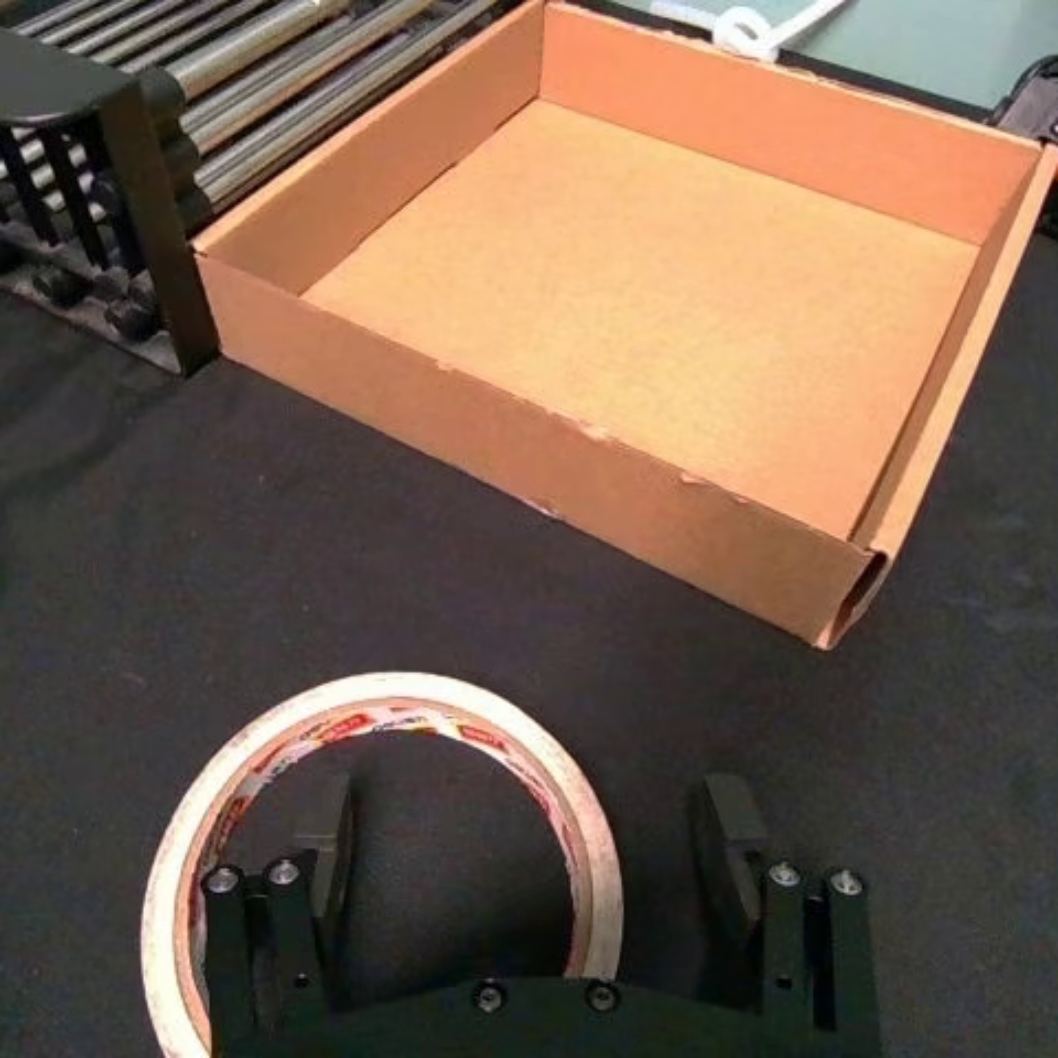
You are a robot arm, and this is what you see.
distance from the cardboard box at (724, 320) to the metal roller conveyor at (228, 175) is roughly 15.9cm
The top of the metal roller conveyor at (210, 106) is 6.6cm above the work surface.
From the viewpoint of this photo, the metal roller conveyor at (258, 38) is 23.6cm away.
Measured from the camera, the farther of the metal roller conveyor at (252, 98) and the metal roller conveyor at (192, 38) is the metal roller conveyor at (192, 38).
